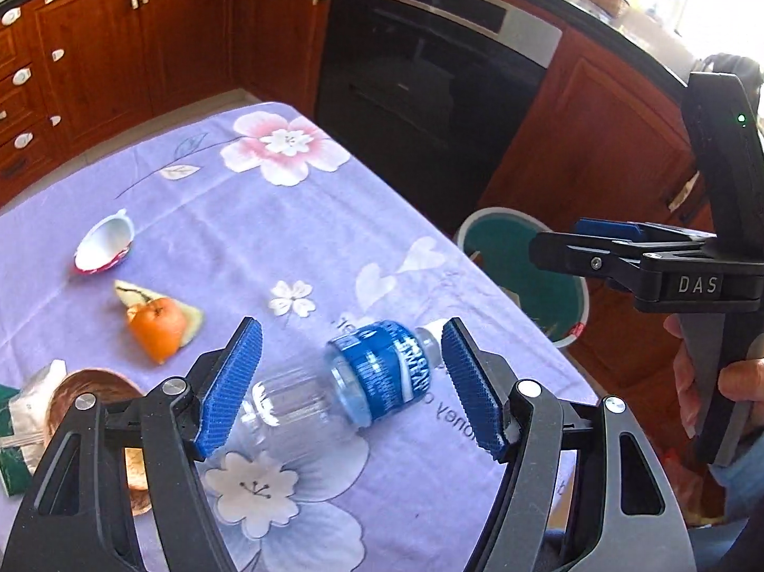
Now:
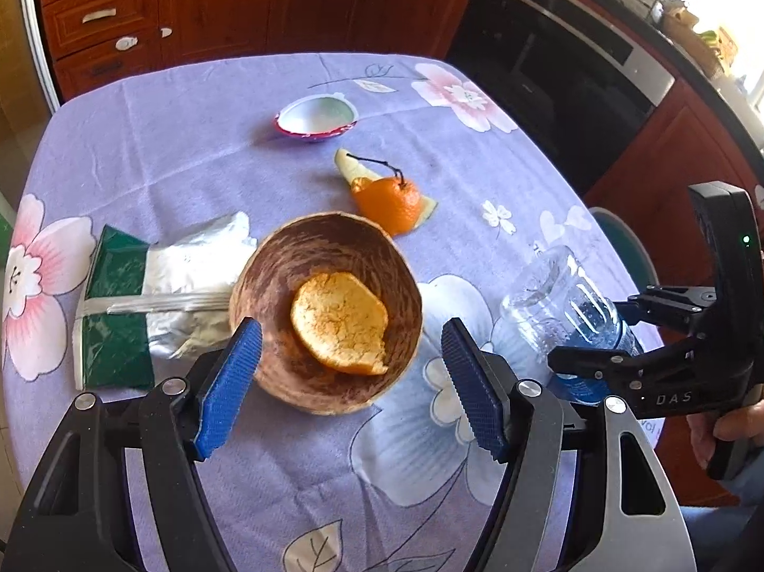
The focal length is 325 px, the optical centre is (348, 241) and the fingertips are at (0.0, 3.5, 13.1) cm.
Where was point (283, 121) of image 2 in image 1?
[79, 259]
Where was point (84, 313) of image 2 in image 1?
out of view
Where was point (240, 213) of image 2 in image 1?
[55, 360]
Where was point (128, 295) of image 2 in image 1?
[8, 435]
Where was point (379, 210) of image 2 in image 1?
[145, 339]
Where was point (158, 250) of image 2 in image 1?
[14, 401]
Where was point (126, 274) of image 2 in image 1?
[4, 419]
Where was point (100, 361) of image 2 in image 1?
[12, 478]
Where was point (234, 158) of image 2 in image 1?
[56, 302]
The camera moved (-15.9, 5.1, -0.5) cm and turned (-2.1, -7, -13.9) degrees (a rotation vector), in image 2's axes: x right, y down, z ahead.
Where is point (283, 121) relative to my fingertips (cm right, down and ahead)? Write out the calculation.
In image 1: (79, 259)
Lens distortion: too large to triangulate
Estimated depth ≈ 25.5 cm
Right of the camera ≈ -5.4 cm
Down from the camera ≈ -10.1 cm
From the fingertips = (right, down, depth) − fingertips = (-5.4, -10.1, 25.5) − (0.0, 3.5, 13.1) = (-5.4, -13.6, 12.4) cm
Would closing now pinch that exact spot? no
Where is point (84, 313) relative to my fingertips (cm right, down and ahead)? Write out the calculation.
In image 1: out of view, so can't triangulate
Estimated depth ≈ 13.6 cm
Right of the camera ≈ -15.1 cm
Down from the camera ≈ 4.1 cm
From the fingertips = (right, down, depth) − fingertips = (-15.1, 4.1, 13.6) − (0.0, 3.5, 13.1) = (-15.1, 0.6, 0.5) cm
Would closing now pinch that exact spot? no
